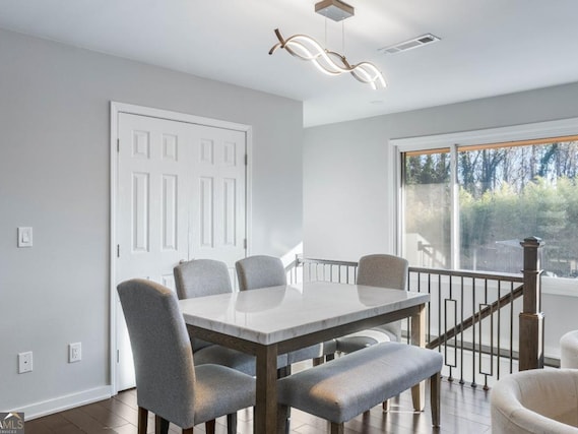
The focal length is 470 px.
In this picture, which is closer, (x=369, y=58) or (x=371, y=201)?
(x=369, y=58)

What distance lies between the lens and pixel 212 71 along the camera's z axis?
384 cm

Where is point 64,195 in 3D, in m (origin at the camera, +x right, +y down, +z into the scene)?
(-1.52, -0.14, 3.18)

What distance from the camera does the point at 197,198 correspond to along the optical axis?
3.98m

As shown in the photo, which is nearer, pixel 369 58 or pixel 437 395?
pixel 437 395

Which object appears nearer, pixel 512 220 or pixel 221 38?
pixel 221 38

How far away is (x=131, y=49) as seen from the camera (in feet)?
10.8

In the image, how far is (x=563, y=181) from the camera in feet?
14.7

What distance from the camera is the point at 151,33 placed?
9.87 feet

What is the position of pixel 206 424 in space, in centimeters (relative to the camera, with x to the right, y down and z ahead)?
(-41, 103, 234)

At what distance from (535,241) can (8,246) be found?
3.48 metres

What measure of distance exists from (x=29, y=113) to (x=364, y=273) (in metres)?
2.57

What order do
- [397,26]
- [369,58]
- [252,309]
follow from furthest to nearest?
[369,58] → [397,26] → [252,309]

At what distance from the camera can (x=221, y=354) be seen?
2653mm

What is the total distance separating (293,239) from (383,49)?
217 centimetres

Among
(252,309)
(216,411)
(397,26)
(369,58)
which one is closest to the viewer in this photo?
(216,411)

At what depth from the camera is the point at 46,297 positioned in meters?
3.09

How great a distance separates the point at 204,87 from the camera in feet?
13.2

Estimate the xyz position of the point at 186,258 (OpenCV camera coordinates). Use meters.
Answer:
(-0.85, 0.35, 3.89)

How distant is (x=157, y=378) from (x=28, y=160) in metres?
1.83

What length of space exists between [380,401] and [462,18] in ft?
7.27

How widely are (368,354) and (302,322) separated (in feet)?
2.10

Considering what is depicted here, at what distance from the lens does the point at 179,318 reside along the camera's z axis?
1.91 metres
